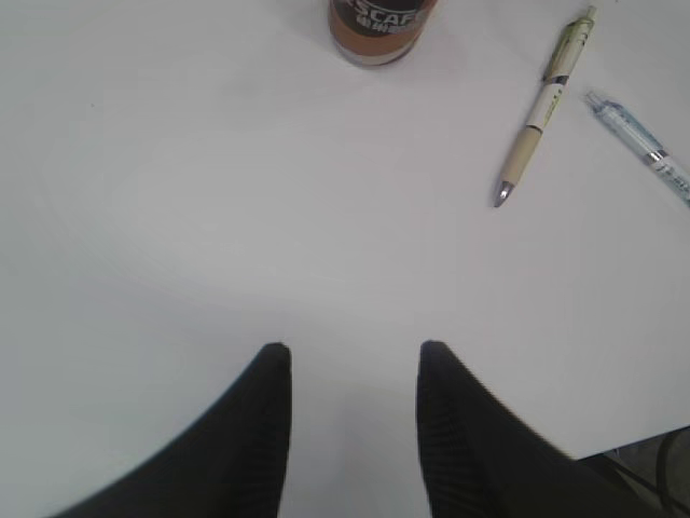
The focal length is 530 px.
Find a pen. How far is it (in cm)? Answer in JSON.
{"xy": [574, 38], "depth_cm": 34.0}
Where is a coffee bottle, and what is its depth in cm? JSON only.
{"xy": [374, 31], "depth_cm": 28.5}
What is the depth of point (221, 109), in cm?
31.8
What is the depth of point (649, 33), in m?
0.36
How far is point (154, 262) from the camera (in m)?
0.30
